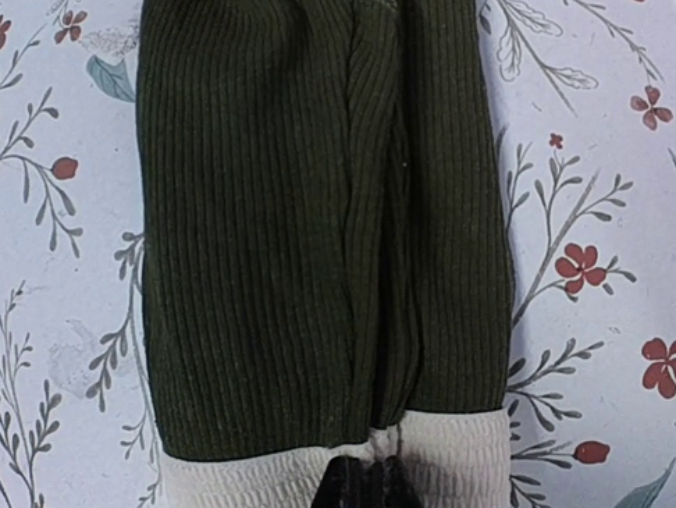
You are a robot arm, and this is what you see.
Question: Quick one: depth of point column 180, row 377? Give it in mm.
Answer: About 98 millimeters from the camera.

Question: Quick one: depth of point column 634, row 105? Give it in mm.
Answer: About 105 millimeters from the camera.

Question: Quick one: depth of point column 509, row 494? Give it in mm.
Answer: About 102 millimeters from the camera.

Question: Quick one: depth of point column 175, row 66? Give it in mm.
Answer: About 107 millimeters from the camera.

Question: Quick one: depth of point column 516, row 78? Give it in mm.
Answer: About 110 millimeters from the camera.

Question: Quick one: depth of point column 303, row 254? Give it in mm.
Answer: About 102 millimeters from the camera.

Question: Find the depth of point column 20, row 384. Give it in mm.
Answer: The depth is 126 millimeters.

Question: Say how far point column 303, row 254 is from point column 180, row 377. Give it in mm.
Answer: It's about 39 millimeters.

